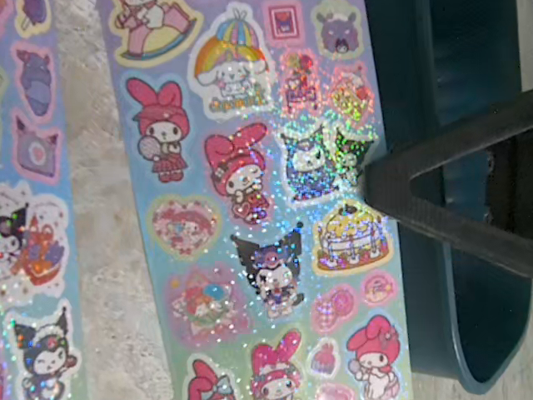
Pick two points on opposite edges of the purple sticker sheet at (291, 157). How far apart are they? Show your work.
Physical span ≈ 8.3 cm
Edges: (133, 185), (378, 143)
Span in pixels = sqrt((378 - 133)^2 + (185 - 143)^2) = 249 px
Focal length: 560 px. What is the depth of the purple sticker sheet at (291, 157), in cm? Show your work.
Depth = focal length * physical span / span in pixels = 560 * 8.3 / 249 = 18.7 cm
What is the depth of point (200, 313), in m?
0.190
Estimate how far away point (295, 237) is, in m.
0.191
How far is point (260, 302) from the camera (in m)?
0.192
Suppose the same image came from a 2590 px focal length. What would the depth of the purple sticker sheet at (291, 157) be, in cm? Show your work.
Depth = focal length * physical span / span in pixels = 2590 * 8.3 / 249 = 86.3 cm
